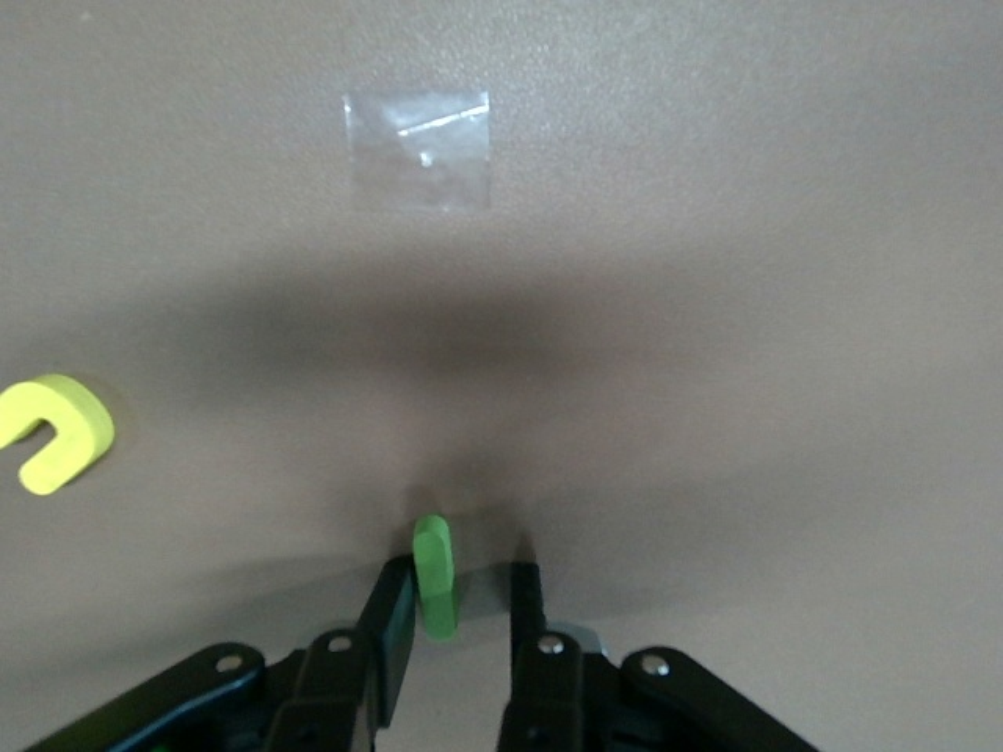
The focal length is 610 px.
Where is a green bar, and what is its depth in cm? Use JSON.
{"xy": [434, 574], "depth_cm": 14.8}
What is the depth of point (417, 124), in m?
0.13
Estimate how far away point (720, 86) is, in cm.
12.5
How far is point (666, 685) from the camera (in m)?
0.10
